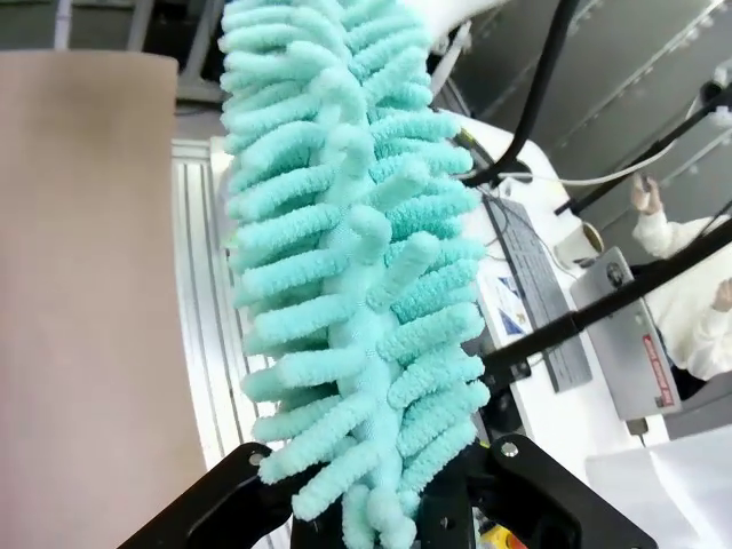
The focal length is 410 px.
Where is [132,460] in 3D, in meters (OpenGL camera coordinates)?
(-0.217, -0.166, -0.316)

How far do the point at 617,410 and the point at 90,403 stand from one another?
0.942 meters

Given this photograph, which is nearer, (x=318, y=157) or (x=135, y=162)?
(x=318, y=157)

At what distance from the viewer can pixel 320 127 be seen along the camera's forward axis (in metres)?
0.098

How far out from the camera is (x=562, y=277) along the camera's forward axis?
2.907 feet

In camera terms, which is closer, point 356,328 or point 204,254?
point 356,328

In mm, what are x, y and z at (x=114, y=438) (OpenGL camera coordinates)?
(-233, -147, -317)

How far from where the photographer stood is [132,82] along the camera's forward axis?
0.516m

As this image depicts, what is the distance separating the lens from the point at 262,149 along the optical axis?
9.6 centimetres

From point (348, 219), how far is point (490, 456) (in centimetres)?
7.0

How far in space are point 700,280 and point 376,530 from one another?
1362mm

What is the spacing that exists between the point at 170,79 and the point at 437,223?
2.093 ft

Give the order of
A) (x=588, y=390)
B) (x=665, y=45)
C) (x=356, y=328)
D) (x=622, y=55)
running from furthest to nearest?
(x=622, y=55), (x=665, y=45), (x=588, y=390), (x=356, y=328)

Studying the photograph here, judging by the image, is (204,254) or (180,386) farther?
(204,254)

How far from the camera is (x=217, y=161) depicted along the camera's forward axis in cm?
68.4

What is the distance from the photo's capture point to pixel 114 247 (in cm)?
40.2

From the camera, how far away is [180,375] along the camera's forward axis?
0.380 meters

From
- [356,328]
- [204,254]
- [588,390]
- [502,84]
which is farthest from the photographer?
[502,84]

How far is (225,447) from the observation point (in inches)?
19.21

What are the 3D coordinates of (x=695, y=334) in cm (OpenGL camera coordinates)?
(99.1, -16.2, -95.7)

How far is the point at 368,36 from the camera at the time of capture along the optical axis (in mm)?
107

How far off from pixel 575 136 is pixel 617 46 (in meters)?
0.625

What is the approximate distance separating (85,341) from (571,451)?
76.1cm
